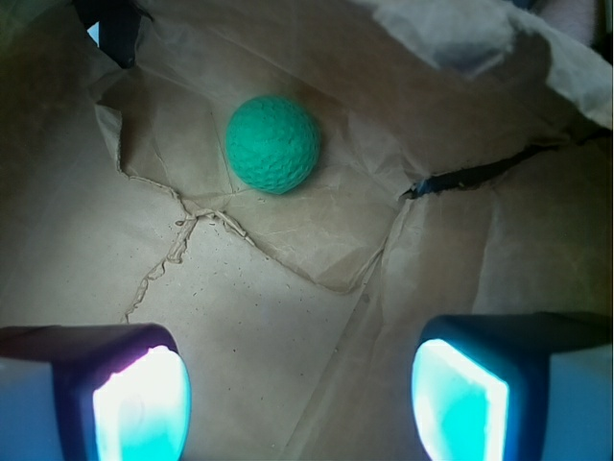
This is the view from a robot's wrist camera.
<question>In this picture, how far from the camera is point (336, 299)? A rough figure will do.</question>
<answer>14 cm.</answer>
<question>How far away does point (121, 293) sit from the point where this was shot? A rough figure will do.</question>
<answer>15 cm.</answer>
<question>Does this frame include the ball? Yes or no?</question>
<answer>Yes.</answer>
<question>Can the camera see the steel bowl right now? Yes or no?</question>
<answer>No.</answer>
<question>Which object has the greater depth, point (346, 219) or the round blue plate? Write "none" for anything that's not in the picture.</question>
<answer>none</answer>
